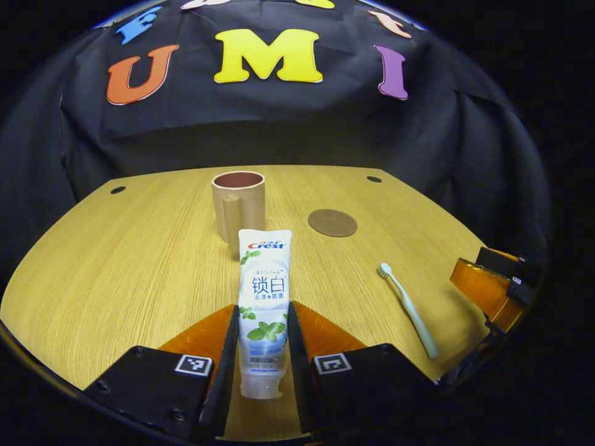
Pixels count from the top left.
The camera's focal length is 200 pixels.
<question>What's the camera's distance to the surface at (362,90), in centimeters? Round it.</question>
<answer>About 53 centimeters from the camera.</answer>
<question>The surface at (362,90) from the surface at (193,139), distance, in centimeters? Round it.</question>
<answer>Close to 62 centimeters.</answer>
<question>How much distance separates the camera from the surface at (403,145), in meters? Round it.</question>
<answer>Depth: 0.66 meters.</answer>
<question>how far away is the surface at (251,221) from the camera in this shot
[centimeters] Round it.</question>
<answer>26 centimeters or so.</answer>
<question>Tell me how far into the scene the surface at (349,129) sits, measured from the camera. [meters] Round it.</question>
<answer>It's about 0.62 meters away.</answer>
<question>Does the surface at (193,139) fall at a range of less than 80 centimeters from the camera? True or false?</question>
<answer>True</answer>
